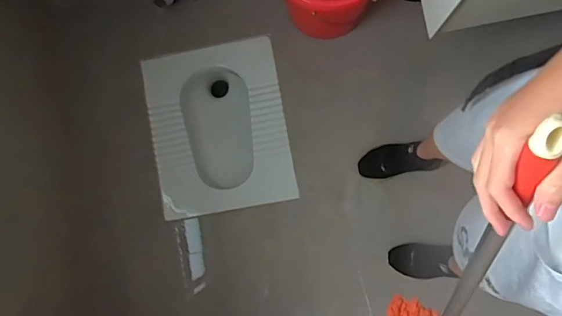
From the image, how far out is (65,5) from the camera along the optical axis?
1455 millimetres

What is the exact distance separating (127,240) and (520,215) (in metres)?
1.552

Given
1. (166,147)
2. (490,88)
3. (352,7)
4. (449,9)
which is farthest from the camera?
(166,147)

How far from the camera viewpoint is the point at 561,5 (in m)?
1.097

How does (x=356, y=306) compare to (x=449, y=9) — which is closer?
(x=449, y=9)

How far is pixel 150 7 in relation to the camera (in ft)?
5.142

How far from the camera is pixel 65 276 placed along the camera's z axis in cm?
152.4

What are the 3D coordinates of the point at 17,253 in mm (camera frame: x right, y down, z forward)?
(-887, 322, 1481)

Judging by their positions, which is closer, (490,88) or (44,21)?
(490,88)

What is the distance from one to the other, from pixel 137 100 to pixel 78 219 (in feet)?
1.639

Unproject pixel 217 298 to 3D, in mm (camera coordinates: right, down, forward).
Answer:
(-245, 542, 1694)

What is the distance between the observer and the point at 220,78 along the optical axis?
5.576ft

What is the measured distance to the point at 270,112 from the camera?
1.504m

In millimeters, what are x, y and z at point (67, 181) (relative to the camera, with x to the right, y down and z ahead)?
(-797, 88, 1638)

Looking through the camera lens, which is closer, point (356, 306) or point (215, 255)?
point (356, 306)

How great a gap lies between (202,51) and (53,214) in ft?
2.610

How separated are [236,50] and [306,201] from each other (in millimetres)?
566

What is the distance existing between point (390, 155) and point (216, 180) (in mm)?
582

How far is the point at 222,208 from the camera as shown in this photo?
1.497 m

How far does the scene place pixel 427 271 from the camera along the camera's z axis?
4.475 feet

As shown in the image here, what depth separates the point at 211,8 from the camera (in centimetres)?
158.0

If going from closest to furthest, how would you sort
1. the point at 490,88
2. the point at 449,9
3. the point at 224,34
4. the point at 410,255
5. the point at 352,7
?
the point at 490,88
the point at 449,9
the point at 352,7
the point at 410,255
the point at 224,34

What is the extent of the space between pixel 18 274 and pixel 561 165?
159.9 cm
